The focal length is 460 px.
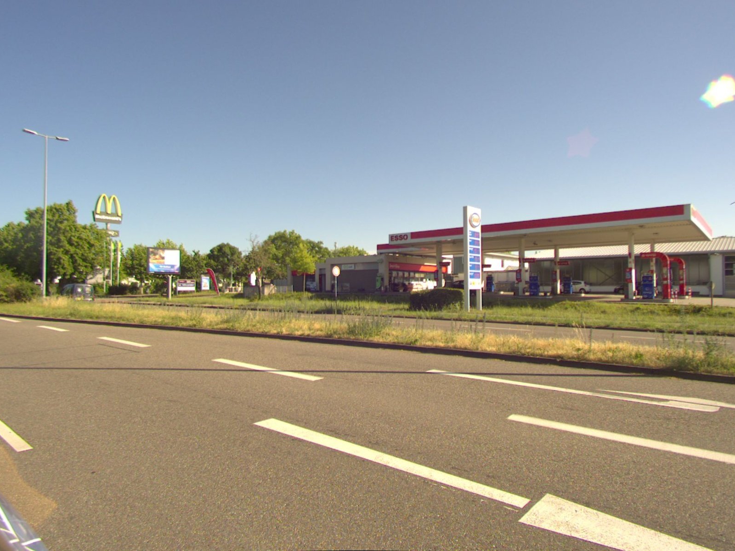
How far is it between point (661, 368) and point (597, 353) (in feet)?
3.15

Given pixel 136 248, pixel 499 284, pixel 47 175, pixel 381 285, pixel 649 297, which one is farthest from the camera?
pixel 136 248

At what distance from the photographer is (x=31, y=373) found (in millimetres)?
7801

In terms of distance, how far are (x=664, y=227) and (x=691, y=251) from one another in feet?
64.8

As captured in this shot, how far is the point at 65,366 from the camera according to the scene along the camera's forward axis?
8.41m

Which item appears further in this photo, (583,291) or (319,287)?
(319,287)

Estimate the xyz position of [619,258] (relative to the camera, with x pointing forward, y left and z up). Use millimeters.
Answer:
(51599, -28080, 1818)

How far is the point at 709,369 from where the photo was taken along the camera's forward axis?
22.9 feet

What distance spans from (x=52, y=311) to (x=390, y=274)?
42303 mm

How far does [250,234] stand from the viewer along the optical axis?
42.9 meters

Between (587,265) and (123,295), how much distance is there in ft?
234

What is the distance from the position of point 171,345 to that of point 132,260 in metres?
70.0

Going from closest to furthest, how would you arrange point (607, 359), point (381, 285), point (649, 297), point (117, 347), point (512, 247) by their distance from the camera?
point (607, 359) < point (117, 347) < point (649, 297) < point (512, 247) < point (381, 285)

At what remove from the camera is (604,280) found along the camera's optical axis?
52.6 meters

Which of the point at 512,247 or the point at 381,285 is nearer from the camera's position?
the point at 512,247

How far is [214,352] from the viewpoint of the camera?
9.98 metres

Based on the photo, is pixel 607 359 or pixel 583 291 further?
pixel 583 291

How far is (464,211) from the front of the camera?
28442 mm

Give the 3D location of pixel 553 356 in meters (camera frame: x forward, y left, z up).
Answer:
(8.34, -3.34, -1.42)

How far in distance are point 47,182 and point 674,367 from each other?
31.6 meters

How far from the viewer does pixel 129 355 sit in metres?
9.77

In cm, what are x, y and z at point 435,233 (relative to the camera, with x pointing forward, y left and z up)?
(3976, -590, 348)

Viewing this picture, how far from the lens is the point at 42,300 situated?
1033 inches
